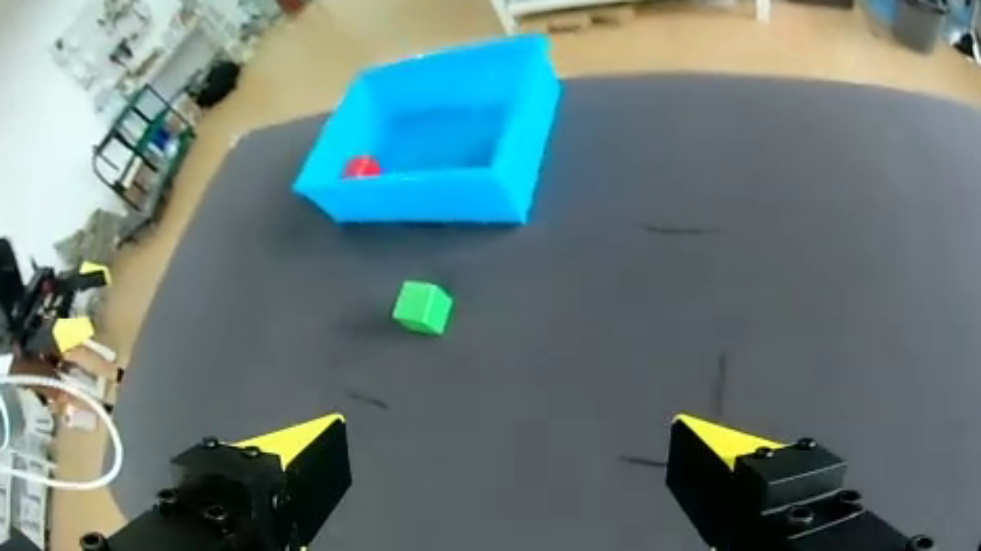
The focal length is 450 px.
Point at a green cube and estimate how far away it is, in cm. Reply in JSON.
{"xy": [424, 306], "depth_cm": 32.2}
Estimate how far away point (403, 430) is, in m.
0.31
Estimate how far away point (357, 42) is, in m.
2.31
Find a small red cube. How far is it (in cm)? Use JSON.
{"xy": [363, 164], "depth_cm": 42.4}
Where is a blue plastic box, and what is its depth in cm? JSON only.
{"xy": [451, 122], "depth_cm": 45.5}
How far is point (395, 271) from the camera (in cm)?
38.5
